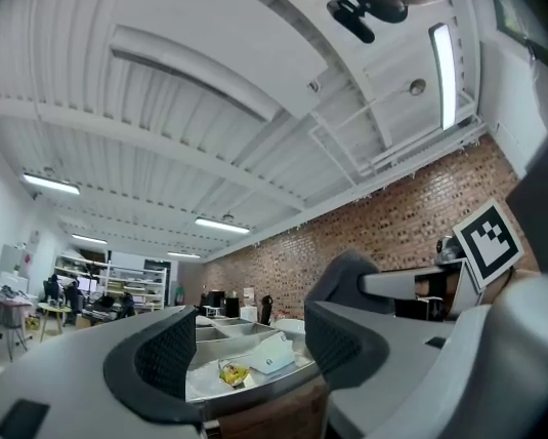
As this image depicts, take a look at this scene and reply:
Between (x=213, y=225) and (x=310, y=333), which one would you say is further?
(x=213, y=225)

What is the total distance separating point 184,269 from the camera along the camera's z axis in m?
4.734

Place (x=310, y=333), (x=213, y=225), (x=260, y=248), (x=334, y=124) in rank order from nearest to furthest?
(x=310, y=333) < (x=334, y=124) < (x=213, y=225) < (x=260, y=248)

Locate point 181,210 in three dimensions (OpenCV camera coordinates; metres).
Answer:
(-2.023, -0.213, 3.049)

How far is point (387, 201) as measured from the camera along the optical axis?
7.593 ft

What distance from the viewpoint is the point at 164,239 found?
416.4 centimetres

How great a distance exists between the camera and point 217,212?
11.074ft

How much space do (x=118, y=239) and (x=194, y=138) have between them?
460.5 cm

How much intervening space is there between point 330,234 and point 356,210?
0.636 meters

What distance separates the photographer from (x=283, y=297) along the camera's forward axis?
3.040 metres

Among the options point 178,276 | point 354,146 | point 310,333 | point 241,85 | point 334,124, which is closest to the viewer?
point 310,333

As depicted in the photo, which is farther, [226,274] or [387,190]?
[226,274]

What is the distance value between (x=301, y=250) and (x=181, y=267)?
13.891 ft

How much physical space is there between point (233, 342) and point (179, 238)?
4.687 meters

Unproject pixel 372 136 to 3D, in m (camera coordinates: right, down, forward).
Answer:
(1.394, -1.155, 1.896)

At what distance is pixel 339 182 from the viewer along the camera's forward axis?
2.848 meters

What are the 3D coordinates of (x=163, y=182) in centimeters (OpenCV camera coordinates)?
(-184.1, -66.2, 218.9)

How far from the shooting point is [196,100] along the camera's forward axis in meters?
1.227

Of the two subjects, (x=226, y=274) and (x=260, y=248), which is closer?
(x=260, y=248)

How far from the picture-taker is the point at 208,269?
5511 millimetres

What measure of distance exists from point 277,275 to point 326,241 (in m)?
1.338

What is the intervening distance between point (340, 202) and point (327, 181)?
1.569 ft

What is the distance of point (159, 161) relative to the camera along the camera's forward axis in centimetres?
180.0
